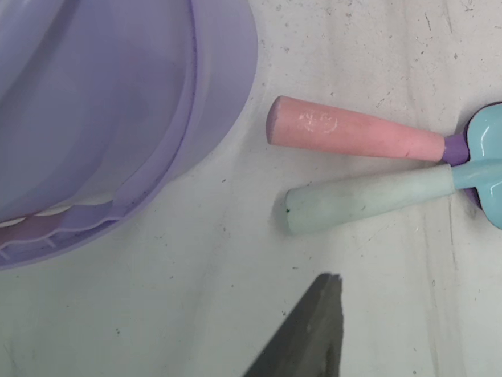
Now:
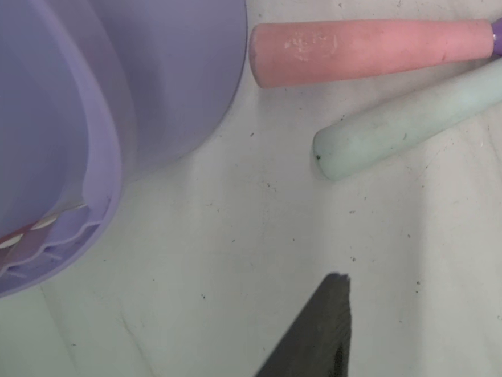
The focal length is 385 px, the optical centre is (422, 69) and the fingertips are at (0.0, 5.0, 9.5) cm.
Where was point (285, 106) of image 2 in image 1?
[262, 163]
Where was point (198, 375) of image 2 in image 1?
out of view
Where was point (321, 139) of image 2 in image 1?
[293, 196]
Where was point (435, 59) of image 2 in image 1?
[401, 154]
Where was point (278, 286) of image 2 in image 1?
[203, 331]
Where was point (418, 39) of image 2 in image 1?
[393, 136]
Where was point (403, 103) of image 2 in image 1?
[367, 181]
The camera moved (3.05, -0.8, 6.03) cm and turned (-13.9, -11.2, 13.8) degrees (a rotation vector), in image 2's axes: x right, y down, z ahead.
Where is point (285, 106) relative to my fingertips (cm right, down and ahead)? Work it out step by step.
Same point in image 1: (262, 163)
Lens distortion: small
Without the rotation = (262, 163) rotated by (13.9, 11.2, -13.8) degrees = (362, 89)
Disparity in x = 362 - 285 = 77 px
Pixels from centre = 362 - 422 = -60 px
Depth = (focal length × move right - pixels from centre × move ahead) / disparity = (385 × 3.05 - (-60) × 6.03) / 77 = (1174.25 - (-361.8)) / 77 = 1536.05 / 77 = 19.9 cm
Right of the camera = (x - centre x) × depth / focal length = (285 - 422) × 19.9 / 385 = -7.1 cm
Down from the camera = (y - centre y) × depth / focal length = (106 - 69) × 19.9 / 385 = 1.9 cm
Offset = (right, down, depth) - fingertips = (-7.1, 1.9, 19.9) - (0.0, 5.0, 9.5) = (-7.1, -3.1, 10.4) cm
Is that point where the fingertips would close? no
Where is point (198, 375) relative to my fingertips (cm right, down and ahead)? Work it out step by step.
Same point in image 1: out of view, so can't triangulate
Depth by eye ≈ 22.0 cm
Right of the camera ≈ -12.9 cm
Down from the camera ≈ 16.4 cm
Offset = (right, down, depth) - fingertips = (-12.9, 16.4, 22.0) - (0.0, 5.0, 9.5) = (-12.9, 11.4, 12.5) cm
Is that point where the fingertips would close? no
